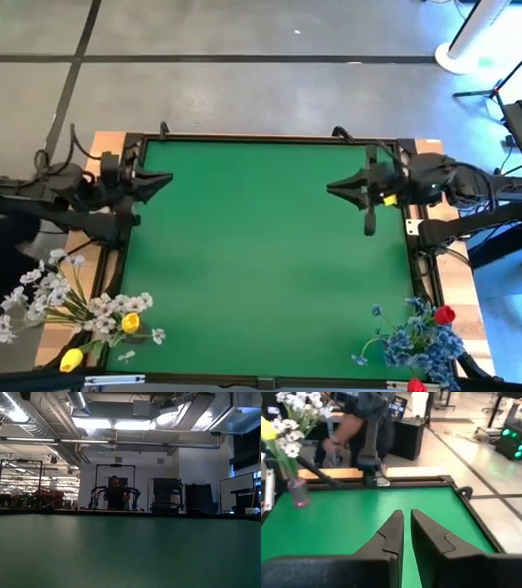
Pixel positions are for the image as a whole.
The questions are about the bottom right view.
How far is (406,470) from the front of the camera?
2.944 feet

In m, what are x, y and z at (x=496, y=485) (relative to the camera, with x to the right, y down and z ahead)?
(1.412, -0.063, 2.402)

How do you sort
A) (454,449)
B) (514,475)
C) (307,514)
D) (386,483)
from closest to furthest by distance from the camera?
(307,514) → (386,483) → (514,475) → (454,449)

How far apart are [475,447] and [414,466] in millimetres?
1541

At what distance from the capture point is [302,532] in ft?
1.79

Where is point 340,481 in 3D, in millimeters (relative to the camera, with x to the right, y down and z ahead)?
(-224, -37, 773)

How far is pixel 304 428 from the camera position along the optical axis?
1.758 ft

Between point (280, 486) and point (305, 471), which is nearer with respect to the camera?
point (280, 486)

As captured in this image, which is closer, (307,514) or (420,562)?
(420,562)

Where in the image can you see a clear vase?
(297, 492)

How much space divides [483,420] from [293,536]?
5349 mm

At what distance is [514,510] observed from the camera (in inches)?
78.87

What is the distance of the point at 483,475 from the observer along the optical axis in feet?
8.53

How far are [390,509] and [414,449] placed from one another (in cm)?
222.2

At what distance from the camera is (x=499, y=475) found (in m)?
2.64

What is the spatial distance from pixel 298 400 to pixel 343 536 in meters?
0.44

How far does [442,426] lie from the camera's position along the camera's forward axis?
14.585ft

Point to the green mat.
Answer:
(407, 527)

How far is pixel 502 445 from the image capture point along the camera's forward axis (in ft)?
10.60
